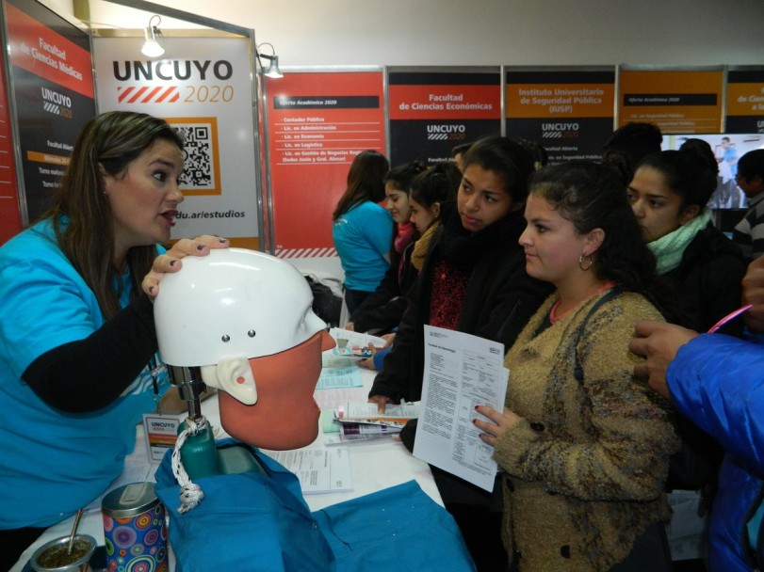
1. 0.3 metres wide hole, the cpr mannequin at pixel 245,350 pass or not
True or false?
True.
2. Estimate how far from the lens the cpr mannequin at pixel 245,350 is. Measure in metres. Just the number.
0.896
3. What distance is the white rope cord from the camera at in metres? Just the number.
0.895
